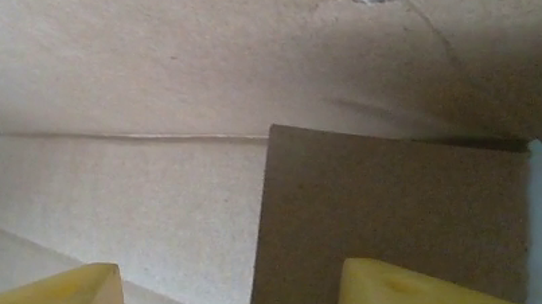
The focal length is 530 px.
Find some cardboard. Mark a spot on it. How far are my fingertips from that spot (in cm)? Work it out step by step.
Where the fingertips would meet: at (231, 289), depth ~ 9.3 cm
Cardboard: at (433, 209), depth ~ 10.0 cm
Forward = object depth - fingertip depth = 10.0 - 9.3 = 0.7 cm
Right of the fingertips ~ 3.8 cm
Down from the fingertips ~ -1.2 cm
Straight-line distance = sqrt(forward**2 + right**2 + down**2) = sqrt(0.7**2 + 3.8**2 + (-1.2)**2) = 4.0 cm
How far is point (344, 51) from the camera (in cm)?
8.6
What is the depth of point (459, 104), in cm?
9.3
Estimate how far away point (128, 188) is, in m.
0.20
